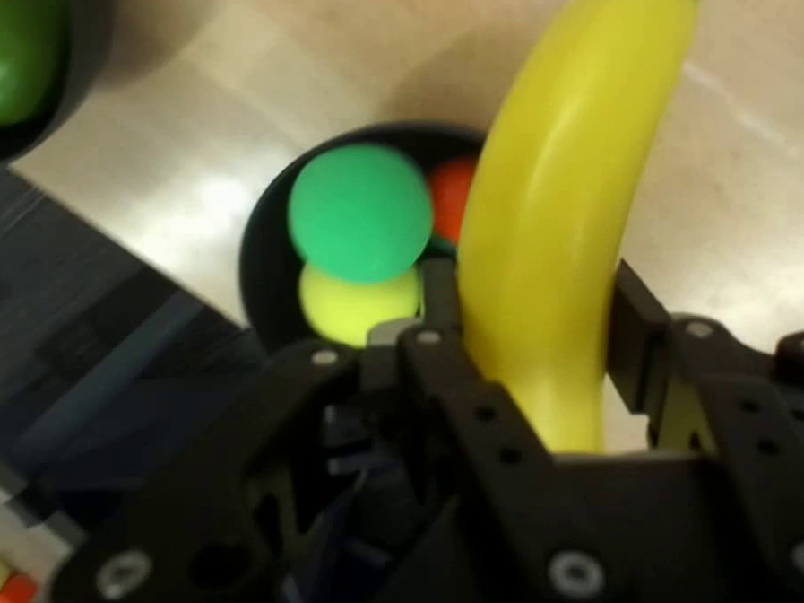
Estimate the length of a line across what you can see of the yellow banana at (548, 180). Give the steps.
True span ≈ 3.5 cm
Edge pixels: (478, 162), (631, 203)
Span in the image = √((631 - 478)² + (203 - 162)²) = 158 px
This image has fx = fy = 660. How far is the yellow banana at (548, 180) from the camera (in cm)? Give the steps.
Distance = focal length × true span / span in the image = 660 × 3.5 / 158 = 14.6 cm
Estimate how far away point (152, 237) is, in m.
0.378
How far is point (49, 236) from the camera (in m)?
1.509
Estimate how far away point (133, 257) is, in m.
1.497
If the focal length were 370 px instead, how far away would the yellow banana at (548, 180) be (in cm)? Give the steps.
Distance = focal length × true span / span in the image = 370 × 3.5 / 158 = 8.2 cm
